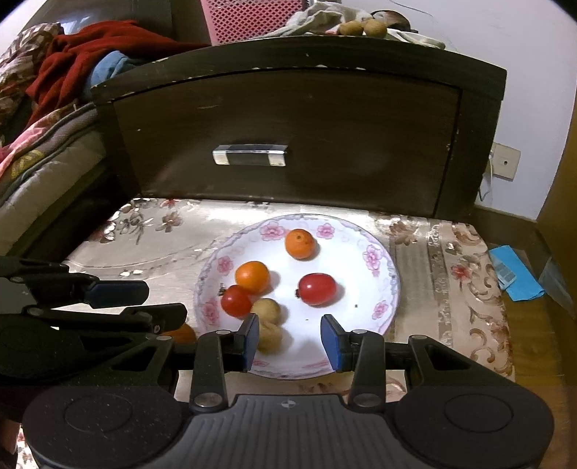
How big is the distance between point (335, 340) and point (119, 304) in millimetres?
153

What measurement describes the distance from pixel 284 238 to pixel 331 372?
0.16m

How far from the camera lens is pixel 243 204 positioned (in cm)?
36.3

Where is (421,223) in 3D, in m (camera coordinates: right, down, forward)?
(0.158, -0.015, 0.296)

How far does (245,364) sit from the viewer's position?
0.09 m

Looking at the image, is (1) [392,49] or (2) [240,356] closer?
(2) [240,356]

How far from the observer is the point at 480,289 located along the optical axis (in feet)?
0.75

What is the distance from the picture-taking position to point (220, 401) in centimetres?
5.3

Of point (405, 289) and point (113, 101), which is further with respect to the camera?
point (113, 101)

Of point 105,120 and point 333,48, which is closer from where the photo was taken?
point 333,48

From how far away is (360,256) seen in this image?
0.26m

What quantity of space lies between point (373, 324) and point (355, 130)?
0.633 feet

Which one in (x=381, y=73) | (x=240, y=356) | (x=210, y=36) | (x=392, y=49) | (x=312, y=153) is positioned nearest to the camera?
(x=240, y=356)

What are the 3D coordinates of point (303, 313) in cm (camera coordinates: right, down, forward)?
(1.3, 7.0, 23.6)

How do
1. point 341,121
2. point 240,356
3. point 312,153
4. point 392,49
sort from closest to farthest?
point 240,356 → point 392,49 → point 341,121 → point 312,153

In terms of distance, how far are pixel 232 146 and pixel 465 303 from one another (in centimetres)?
31.2

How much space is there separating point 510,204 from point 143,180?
90.5 cm

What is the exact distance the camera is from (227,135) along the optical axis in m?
0.31

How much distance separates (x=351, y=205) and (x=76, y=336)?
0.30m

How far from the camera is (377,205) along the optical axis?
31.4 cm

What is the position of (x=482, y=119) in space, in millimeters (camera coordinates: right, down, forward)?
(197, -122, 206)

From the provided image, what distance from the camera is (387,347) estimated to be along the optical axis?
8.5 cm

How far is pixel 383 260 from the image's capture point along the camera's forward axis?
0.24 metres
